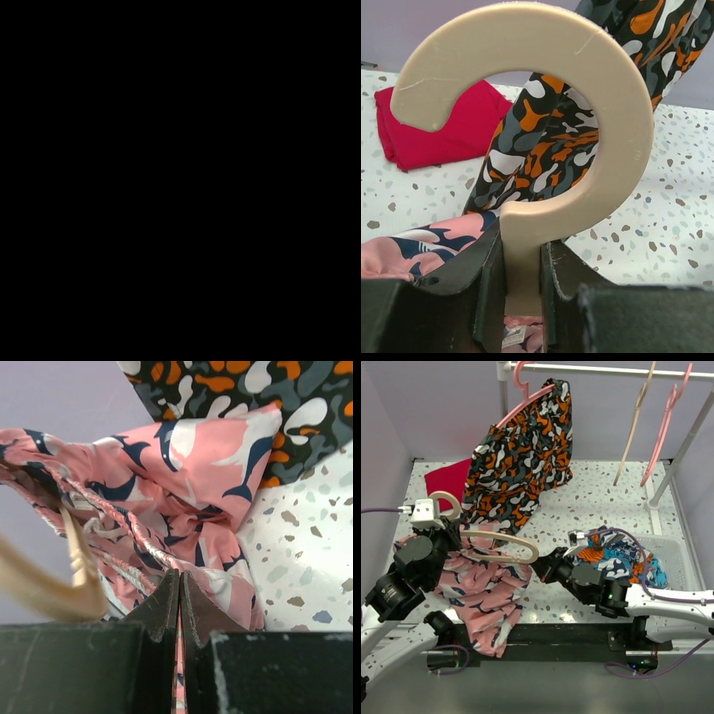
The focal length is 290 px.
1. Need to know if the spot at [506, 101] is further from the camera than the hook at pixel [594, 67].
A. No
B. Yes
B. Yes
2. More than 75 cm between the camera and the spot at [363, 150]?
A. No
B. Yes
A. No
3. How far do you reckon the spot at [690, 36] is from the hook at pixel [594, 67]?
A. 37.2 cm
B. 14.2 cm
C. 23.0 cm
A. 37.2 cm
